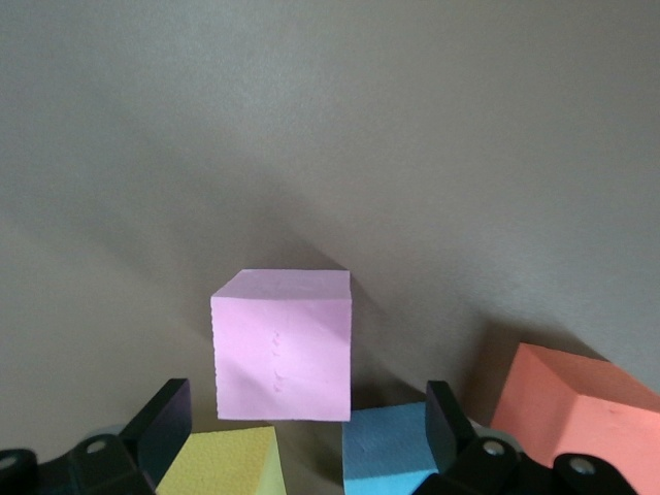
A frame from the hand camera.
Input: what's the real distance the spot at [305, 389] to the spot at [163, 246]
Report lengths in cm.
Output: About 12.1 cm
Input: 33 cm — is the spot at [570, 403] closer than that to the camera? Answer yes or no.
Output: Yes
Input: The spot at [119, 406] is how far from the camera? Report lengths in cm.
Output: About 25.4 cm
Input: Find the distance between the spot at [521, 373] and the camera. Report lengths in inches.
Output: About 9.2 in
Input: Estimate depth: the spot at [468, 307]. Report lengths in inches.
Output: About 9.4 in
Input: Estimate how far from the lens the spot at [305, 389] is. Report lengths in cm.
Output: About 18.2 cm
